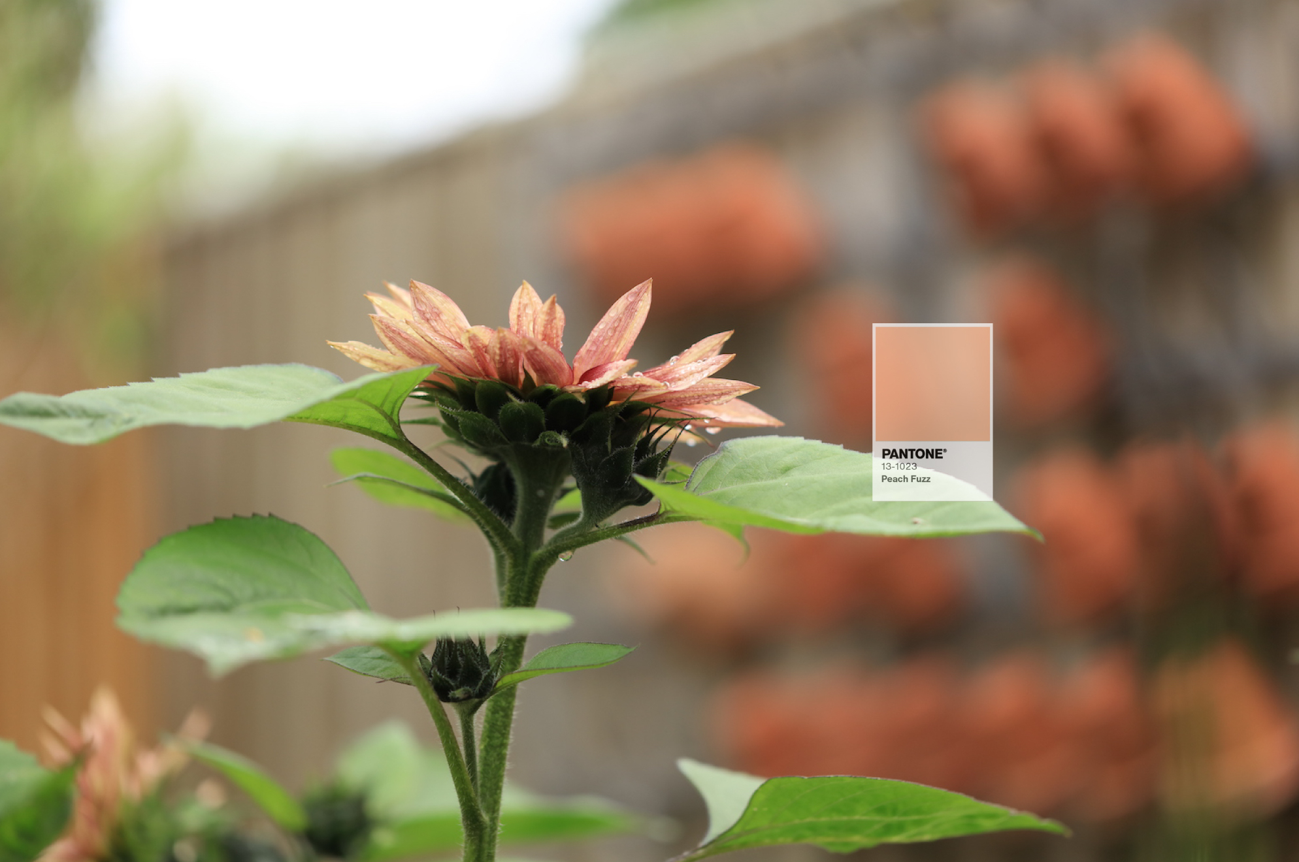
I need to know which of the green leaf near (277, 597) and the spot at pixel (538, 496) is farther from the camera.
spot at pixel (538, 496)
Depth to the pink striped petal near (704, 394), please. Report lengths in m.
0.424
How far apart, point to point, are the green leaf near (277, 597) and the peach colored flower head near (544, 354)? Report lengths in m.
0.088
Checking: how far is the peach colored flower head near (544, 354) from my camera right now? Report lengths in m.
0.407
Is the spot at pixel (468, 404) less than 0.23 metres away from where the picture was taken? Reply YES or NO.
NO
How far from the camera would you say the spot at pixel (485, 672) is? Report lengths in m.
0.416
